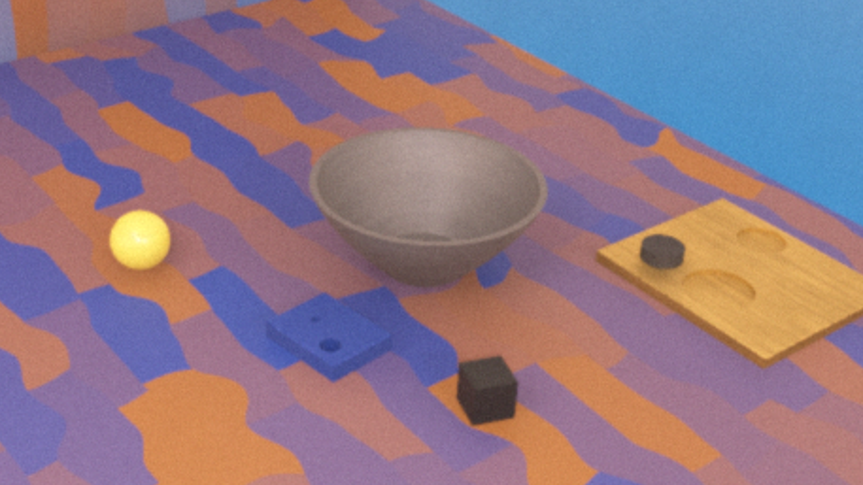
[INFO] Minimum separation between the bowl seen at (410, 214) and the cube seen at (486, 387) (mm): 74 mm
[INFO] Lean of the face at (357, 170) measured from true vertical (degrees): 34 degrees
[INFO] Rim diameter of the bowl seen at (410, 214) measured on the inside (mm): 150 mm
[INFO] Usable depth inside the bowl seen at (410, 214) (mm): 59 mm
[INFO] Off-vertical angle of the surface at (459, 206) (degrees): 42 degrees
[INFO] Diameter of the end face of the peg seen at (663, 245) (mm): 30 mm
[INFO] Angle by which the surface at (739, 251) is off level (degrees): 7 degrees
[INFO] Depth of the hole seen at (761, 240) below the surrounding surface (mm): 4 mm
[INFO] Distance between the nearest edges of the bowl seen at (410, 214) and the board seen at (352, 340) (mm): 34 mm
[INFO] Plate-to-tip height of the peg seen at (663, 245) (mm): 10 mm
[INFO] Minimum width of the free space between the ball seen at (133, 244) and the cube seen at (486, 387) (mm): 230 mm
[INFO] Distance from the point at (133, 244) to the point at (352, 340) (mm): 168 mm
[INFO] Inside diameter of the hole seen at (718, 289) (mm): 49 mm
